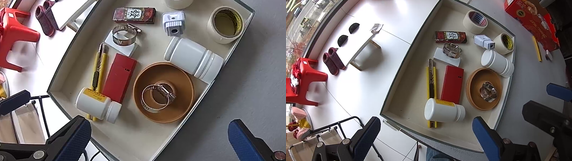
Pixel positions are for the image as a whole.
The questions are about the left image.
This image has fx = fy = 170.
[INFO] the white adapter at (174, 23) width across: 1.1 inches
